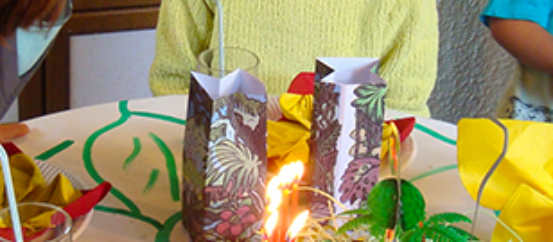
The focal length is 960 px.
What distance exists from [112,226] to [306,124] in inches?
9.6

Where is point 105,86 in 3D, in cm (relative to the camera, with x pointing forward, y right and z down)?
(240, -43, -9)

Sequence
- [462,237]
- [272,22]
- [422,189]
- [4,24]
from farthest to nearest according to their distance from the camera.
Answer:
[272,22]
[422,189]
[4,24]
[462,237]

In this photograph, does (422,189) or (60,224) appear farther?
(422,189)

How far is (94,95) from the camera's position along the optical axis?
7.88ft

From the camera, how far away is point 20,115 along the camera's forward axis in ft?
7.96

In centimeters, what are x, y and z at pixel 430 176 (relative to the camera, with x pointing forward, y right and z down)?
(112, 17, 6)

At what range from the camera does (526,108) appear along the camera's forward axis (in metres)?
1.79

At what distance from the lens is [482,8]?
6.97 ft

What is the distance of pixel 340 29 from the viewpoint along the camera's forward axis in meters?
1.59

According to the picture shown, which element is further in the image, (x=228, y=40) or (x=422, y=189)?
(x=228, y=40)

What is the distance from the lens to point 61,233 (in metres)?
0.73

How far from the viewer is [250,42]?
62.4 inches

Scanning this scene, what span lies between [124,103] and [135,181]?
22 cm

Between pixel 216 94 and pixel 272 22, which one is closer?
pixel 216 94

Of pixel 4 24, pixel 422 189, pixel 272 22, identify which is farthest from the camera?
pixel 272 22

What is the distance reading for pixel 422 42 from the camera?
1.58 meters

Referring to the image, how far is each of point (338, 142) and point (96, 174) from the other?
0.30 metres

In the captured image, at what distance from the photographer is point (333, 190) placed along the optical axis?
97 cm

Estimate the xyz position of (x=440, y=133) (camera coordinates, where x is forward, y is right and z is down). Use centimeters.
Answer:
(123, 21, 2)

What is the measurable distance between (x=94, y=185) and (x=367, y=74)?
0.32 m

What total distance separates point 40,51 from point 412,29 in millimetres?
725

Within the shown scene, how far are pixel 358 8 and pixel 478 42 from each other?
0.66 meters
